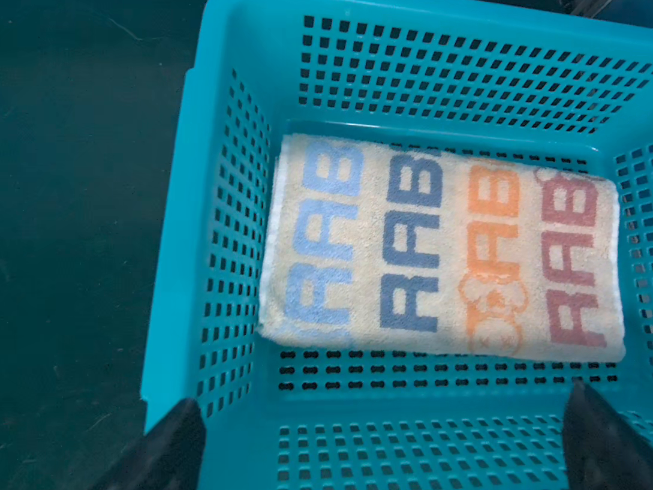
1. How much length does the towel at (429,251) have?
252 millimetres end to end.
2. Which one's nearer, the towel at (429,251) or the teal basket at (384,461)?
The closer one is the teal basket.
